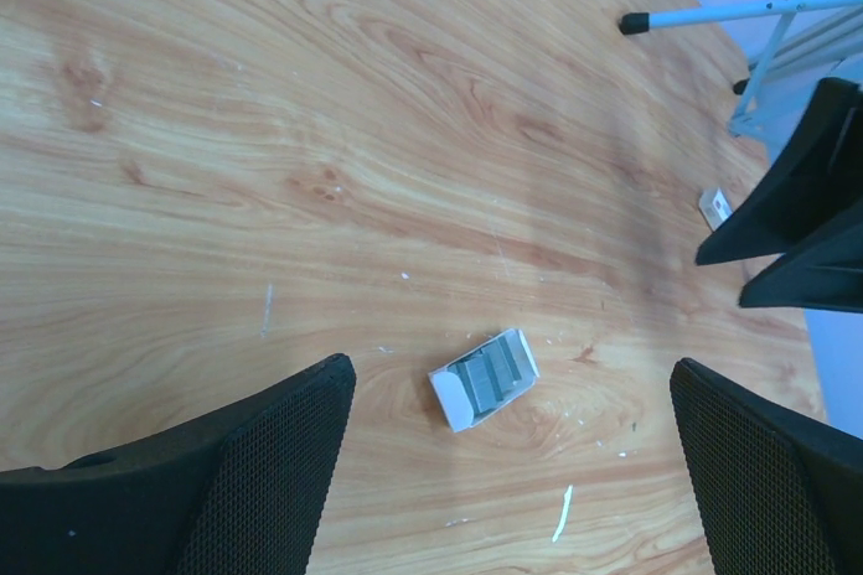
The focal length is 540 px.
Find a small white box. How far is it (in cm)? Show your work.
Location: (494, 373)
Edges: (470, 350), (502, 407)
Apparent size = √((502 − 470)² + (407 − 350)²) = 65 px
Physical size ≈ 3.3 cm
Depth = focal length × physical size ÷ apparent size = 540 × 3.3 ÷ 65 = 27.4 cm
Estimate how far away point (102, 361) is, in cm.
17.0
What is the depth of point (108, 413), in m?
0.169
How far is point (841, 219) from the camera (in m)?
0.260
